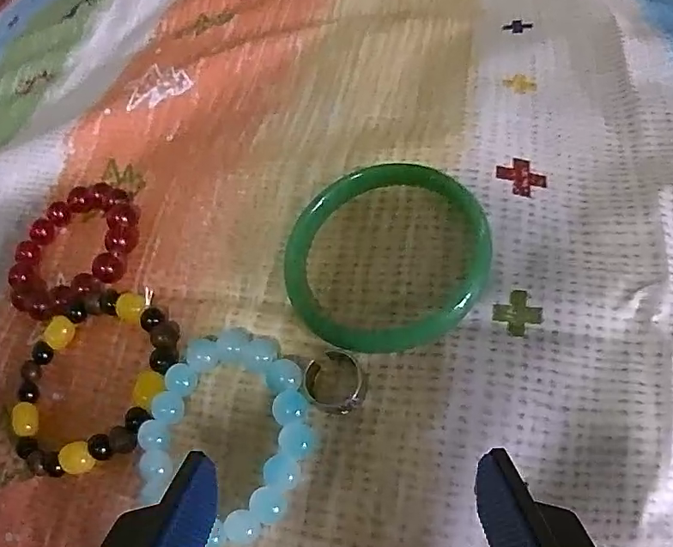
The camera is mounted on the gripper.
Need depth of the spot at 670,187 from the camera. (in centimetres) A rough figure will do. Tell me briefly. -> About 18 cm.
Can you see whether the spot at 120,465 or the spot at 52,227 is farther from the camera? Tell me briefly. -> the spot at 52,227
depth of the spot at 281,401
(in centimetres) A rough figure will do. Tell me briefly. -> It's 16 cm away.
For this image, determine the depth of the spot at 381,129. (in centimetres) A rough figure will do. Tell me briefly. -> Looks like 22 cm.
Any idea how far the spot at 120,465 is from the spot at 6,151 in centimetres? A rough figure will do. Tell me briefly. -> It comes to 23 cm.
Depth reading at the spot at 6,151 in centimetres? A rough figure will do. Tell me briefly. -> I'd estimate 29 cm.
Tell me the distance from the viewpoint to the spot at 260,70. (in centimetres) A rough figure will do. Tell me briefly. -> That's 27 cm.
